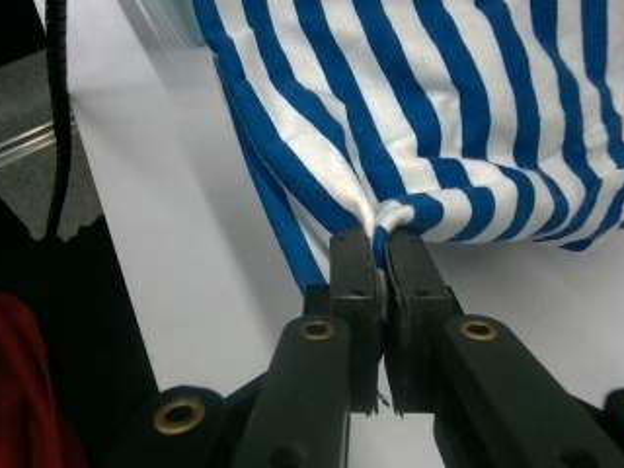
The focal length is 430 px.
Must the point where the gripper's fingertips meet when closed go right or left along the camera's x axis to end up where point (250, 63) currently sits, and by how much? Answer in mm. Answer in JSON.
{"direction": "left", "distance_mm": 35}

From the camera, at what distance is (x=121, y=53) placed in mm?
339

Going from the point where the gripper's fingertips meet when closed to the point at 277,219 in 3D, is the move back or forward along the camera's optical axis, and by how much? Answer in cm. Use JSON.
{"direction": "forward", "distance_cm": 3.6}

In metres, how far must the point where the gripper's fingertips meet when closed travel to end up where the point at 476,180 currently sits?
0.049

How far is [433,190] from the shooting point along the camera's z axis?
13.4cm

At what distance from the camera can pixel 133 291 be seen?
0.234 meters

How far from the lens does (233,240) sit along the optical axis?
241 millimetres

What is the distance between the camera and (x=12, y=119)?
1.336 meters

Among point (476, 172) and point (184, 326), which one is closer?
point (476, 172)

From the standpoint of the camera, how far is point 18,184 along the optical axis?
120.9 cm

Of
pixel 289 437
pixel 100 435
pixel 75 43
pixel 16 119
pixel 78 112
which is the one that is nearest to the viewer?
pixel 289 437

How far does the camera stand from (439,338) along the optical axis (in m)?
0.071

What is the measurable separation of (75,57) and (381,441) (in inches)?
14.00

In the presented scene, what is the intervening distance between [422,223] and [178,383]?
0.485 ft

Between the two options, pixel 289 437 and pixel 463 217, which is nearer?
pixel 289 437

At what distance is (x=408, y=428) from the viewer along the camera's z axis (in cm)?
18.0

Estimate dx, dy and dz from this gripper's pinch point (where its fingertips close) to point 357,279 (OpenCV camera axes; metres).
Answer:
(-0.006, 0.003, -0.028)

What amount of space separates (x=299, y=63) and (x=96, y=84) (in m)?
0.248

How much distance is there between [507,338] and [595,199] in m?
0.110

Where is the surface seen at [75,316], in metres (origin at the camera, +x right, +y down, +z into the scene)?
(-0.178, 0.063, 0.330)

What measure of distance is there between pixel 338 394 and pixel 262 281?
171 mm

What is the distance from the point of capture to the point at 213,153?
27.5 centimetres

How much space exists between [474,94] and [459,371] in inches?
4.43

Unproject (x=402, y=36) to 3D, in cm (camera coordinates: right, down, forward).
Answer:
(2.9, -6.2, 13.2)

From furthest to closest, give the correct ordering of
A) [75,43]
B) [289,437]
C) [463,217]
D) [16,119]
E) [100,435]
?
1. [16,119]
2. [75,43]
3. [100,435]
4. [463,217]
5. [289,437]

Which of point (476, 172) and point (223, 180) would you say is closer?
point (476, 172)

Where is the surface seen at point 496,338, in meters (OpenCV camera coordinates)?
(0.030, 0.017, 0.066)
